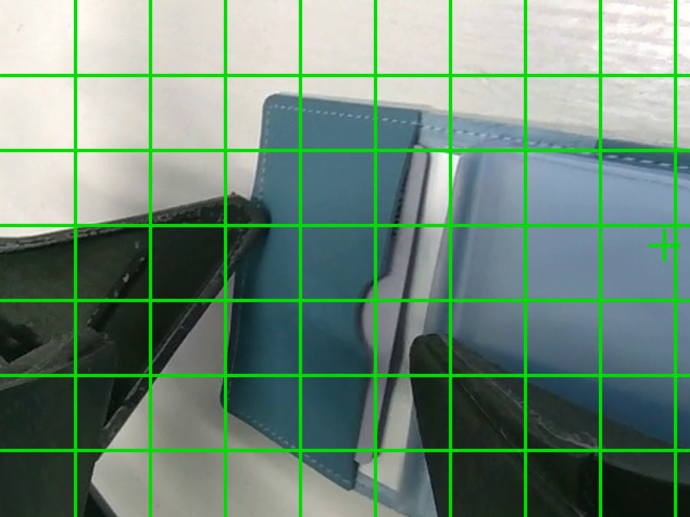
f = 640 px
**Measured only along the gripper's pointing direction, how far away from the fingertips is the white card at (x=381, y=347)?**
1.3 cm

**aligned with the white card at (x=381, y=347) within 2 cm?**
No

